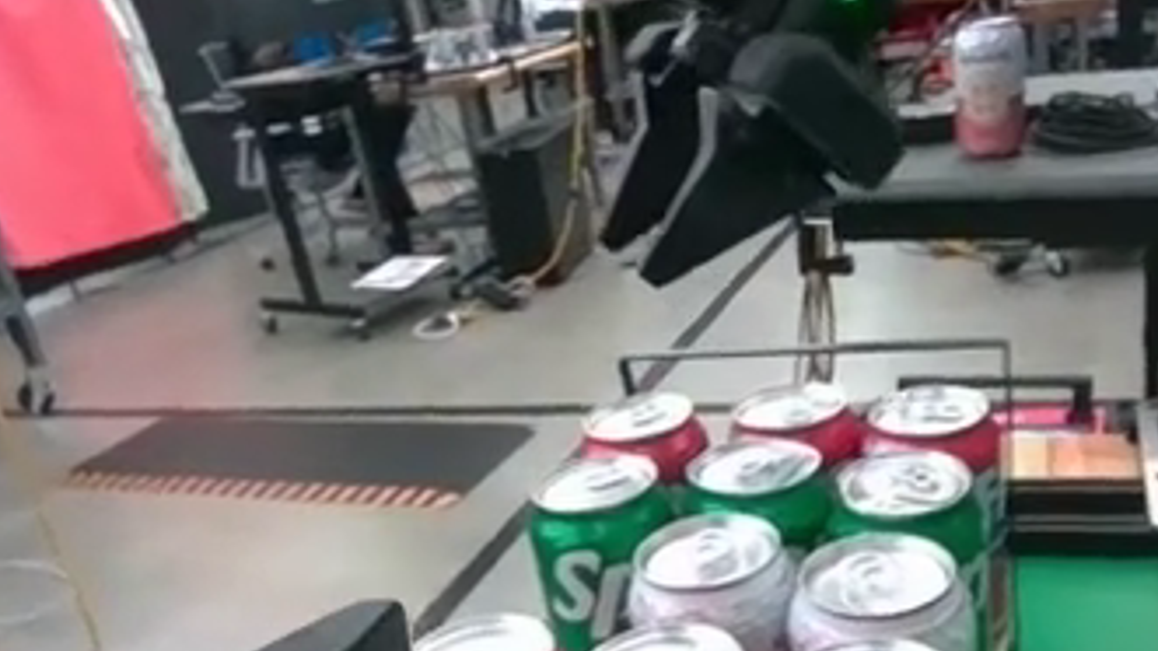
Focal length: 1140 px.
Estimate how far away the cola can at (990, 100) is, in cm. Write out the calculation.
Physical size ≈ 12.6 cm
Edges: (990, 15), (990, 155)
Apparent size = 155 - 15 = 140 px
Depth = focal length · physical size / apparent size = 1140 · 12.6 / 140 = 102.6 cm
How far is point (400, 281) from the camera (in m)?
4.27
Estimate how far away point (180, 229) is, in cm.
528.2
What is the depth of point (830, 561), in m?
0.41
